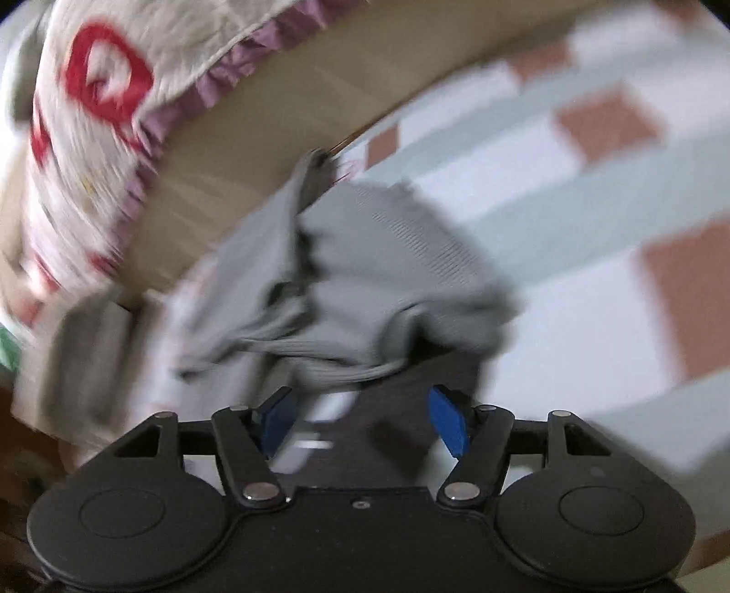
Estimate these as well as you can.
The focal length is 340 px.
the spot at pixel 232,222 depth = 22 inches
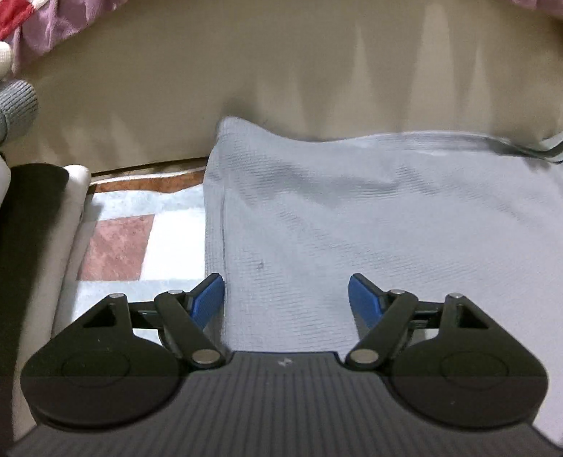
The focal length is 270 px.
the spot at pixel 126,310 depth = 3 inches
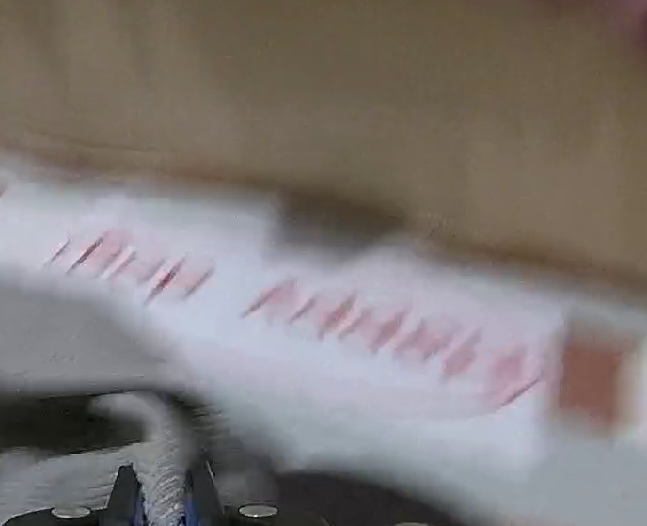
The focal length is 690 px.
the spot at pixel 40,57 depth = 18 inches
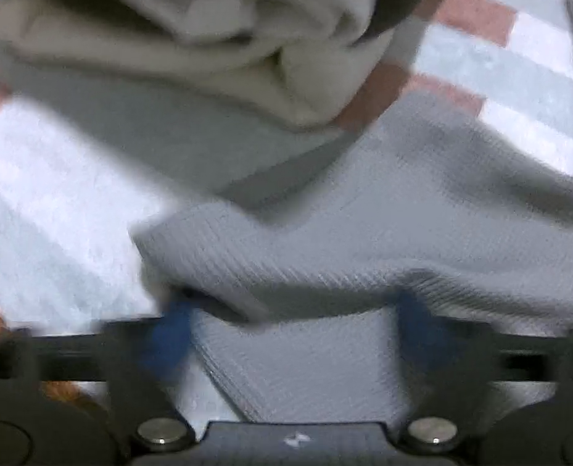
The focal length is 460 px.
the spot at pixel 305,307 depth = 6 inches
